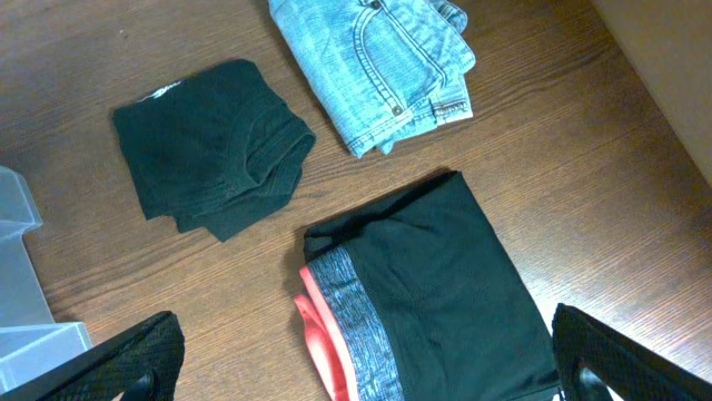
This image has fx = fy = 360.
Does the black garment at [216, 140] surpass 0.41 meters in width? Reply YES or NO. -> NO
